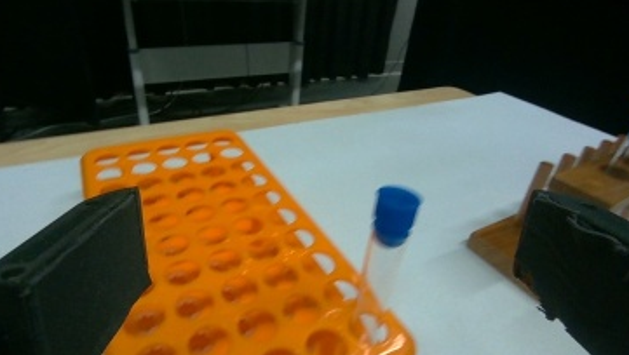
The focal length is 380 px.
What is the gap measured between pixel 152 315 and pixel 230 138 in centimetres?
18.4

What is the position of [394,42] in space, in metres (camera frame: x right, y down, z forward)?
(0.561, -0.951, 2.727)

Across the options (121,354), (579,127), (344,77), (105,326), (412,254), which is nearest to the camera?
(105,326)

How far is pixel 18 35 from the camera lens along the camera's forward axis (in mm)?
1424

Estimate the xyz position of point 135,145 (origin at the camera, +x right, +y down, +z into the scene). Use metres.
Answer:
(-0.143, -0.026, 0.294)

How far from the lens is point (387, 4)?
8.282 feet

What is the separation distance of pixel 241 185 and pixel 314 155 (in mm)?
160

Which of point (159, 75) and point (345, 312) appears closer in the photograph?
point (345, 312)

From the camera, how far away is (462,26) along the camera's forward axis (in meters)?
1.289

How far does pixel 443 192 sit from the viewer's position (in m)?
0.376

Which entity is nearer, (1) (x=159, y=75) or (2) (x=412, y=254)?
(2) (x=412, y=254)

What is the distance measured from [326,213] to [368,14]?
243.4 centimetres

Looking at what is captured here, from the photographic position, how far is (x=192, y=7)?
72.62 inches

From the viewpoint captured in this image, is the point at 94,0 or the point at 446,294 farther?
the point at 94,0

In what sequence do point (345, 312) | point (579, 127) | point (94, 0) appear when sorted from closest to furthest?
point (345, 312) → point (579, 127) → point (94, 0)

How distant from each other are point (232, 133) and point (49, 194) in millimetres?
162

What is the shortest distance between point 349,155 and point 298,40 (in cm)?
152.3

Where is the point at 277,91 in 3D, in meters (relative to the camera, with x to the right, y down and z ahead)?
(-0.232, -0.537, 2.370)

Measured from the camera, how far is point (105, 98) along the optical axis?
1.969 meters

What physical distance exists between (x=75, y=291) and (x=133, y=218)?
0.021 metres

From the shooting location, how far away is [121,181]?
250 millimetres

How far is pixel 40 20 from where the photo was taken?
134.9 cm

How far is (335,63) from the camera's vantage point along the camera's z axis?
8.340ft
